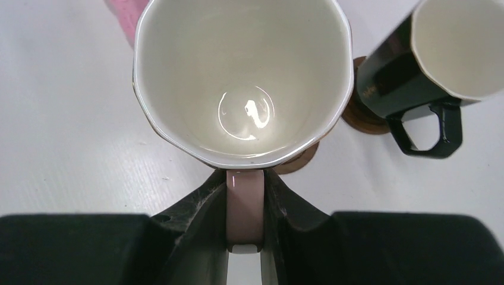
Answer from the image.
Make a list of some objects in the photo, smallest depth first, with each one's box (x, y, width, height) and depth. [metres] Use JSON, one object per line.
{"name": "black mug", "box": [355, 0, 149, 159], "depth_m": 0.167}
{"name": "brown wooden coaster", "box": [273, 142, 46, 33], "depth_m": 0.261}
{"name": "brown wooden coaster", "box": [342, 56, 48, 79], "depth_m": 0.274}

